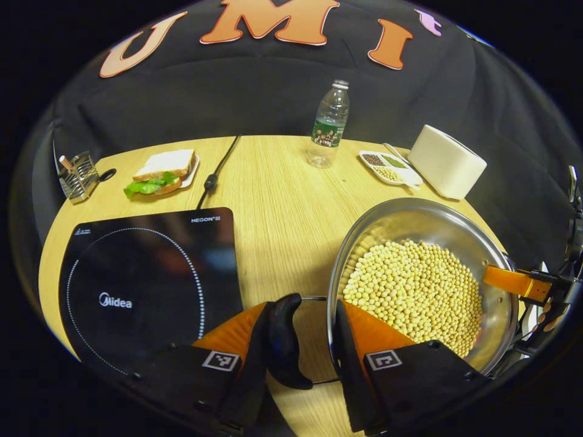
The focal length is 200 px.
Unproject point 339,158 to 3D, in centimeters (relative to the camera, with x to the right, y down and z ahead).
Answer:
(12.7, -18.7, 49.3)

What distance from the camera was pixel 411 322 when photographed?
0.141 meters

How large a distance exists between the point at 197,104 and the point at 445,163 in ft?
2.393

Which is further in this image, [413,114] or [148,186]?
[413,114]

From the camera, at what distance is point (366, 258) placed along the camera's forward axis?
199 millimetres

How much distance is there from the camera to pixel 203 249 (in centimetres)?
19.0

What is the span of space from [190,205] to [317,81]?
0.527 m

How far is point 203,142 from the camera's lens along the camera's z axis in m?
0.481

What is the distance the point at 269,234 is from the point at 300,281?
0.090 metres

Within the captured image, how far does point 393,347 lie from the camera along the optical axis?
2.59 inches

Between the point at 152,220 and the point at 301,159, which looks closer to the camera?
the point at 152,220

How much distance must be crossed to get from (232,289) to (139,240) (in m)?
0.137

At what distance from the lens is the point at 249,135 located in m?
0.566

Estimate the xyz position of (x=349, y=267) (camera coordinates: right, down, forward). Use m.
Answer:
(0.057, 0.055, 0.181)

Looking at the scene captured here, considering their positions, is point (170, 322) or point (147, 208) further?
point (147, 208)

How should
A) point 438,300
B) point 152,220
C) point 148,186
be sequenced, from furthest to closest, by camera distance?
point 148,186 > point 152,220 > point 438,300

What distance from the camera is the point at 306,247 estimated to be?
26.6 centimetres

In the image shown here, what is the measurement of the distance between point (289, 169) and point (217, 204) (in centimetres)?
18.5

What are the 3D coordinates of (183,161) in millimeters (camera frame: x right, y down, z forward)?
(-211, -125, 320)

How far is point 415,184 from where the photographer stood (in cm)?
42.7

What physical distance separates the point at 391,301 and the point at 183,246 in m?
0.228

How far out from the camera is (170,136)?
1.600ft

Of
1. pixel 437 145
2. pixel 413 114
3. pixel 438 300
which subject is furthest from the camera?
pixel 413 114
